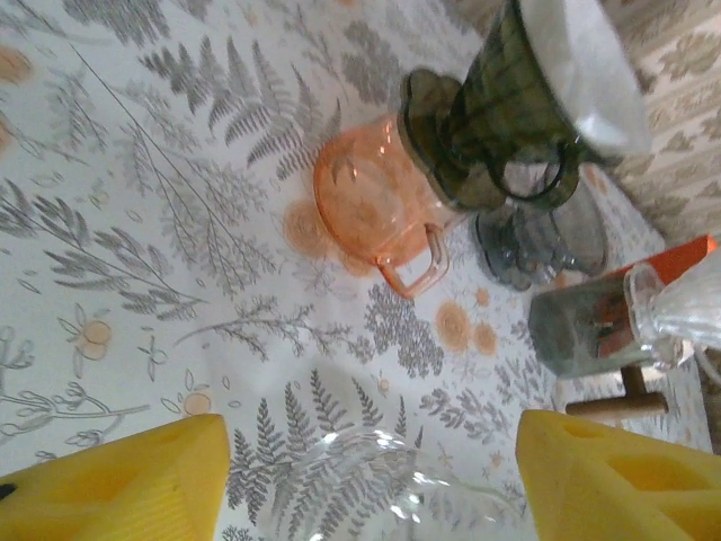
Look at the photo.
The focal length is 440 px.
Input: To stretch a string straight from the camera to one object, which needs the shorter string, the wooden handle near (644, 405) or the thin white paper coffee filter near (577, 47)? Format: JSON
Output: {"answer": "the thin white paper coffee filter"}
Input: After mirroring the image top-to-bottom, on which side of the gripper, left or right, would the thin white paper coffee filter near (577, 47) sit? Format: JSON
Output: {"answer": "right"}
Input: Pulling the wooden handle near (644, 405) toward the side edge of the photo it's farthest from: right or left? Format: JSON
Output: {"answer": "left"}
